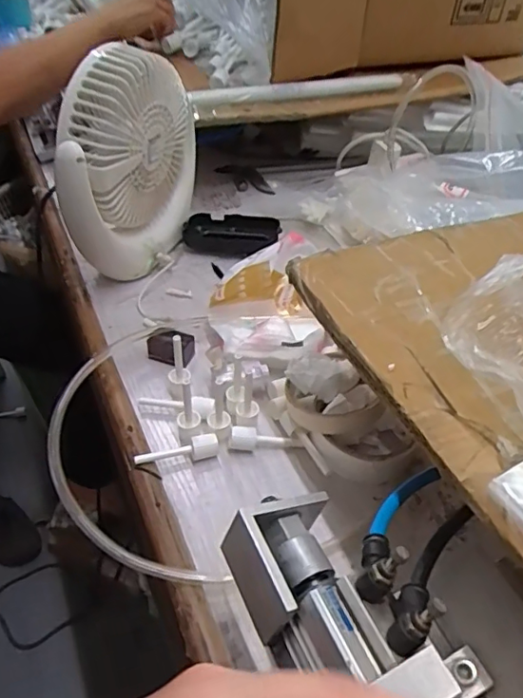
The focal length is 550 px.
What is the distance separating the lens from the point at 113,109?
0.482 metres

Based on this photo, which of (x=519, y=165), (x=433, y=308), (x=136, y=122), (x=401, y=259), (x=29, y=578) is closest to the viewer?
(x=433, y=308)

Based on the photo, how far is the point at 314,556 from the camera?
30.0 cm

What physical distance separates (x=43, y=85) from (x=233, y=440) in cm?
48.3

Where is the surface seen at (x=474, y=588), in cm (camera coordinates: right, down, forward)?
(11.8, 13.3, 30.6)

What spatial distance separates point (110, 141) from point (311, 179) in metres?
0.381

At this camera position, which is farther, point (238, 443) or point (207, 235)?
point (207, 235)

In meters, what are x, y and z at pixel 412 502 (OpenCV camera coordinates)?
(0.114, 0.117, 0.418)

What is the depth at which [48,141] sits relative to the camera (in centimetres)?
82.1

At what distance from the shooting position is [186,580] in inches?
14.00

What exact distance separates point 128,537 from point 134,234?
27.13 inches

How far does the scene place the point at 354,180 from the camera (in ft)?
2.149

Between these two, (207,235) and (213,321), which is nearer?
(213,321)

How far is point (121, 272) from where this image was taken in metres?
0.594

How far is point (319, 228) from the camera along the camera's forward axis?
2.253 ft

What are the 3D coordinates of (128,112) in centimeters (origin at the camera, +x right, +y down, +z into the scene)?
(-11.9, -21.3, 49.6)

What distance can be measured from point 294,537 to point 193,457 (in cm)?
14.5

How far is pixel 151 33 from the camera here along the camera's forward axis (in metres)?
0.719

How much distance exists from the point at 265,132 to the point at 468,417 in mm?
668

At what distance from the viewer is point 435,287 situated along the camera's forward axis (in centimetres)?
37.8

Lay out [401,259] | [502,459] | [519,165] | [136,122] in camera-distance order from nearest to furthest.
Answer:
[502,459] → [401,259] → [136,122] → [519,165]

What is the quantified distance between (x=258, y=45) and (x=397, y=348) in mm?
506

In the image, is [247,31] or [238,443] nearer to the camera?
[238,443]
